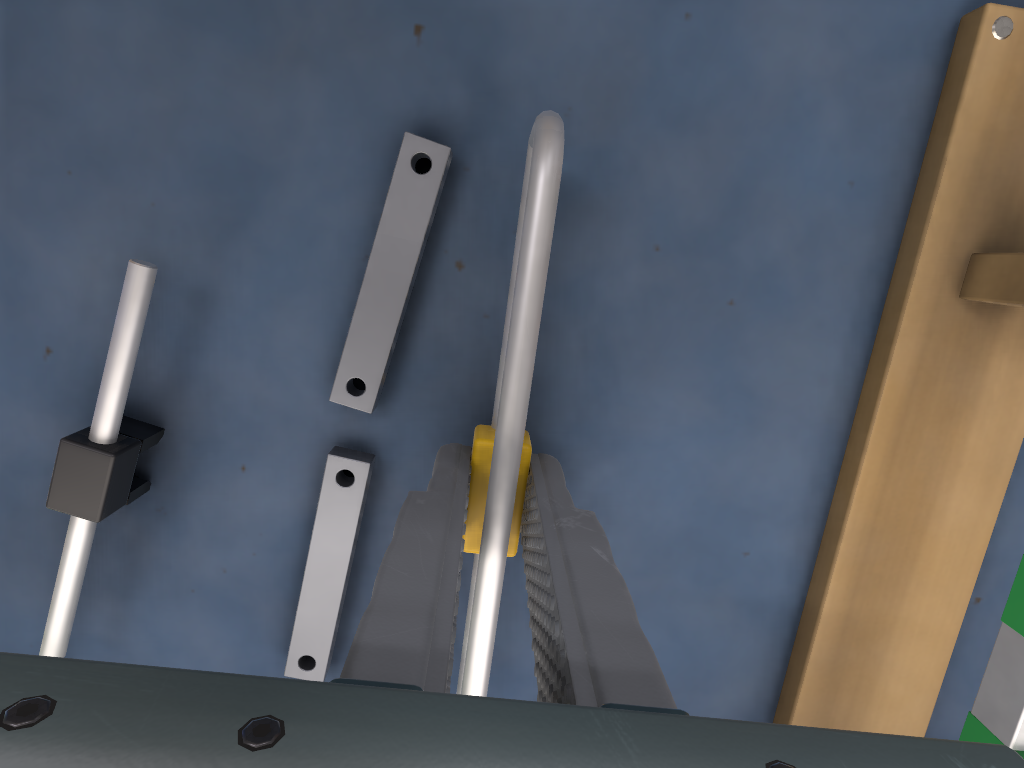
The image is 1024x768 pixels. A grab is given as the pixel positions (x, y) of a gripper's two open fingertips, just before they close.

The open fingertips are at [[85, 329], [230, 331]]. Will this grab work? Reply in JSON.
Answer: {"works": true}

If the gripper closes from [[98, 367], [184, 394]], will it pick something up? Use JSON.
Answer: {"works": true}

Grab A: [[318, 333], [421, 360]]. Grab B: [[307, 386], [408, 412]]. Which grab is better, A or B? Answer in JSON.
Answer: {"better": "A", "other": "off_balance"}

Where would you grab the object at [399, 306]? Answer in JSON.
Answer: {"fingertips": [[351, 246], [445, 260]]}

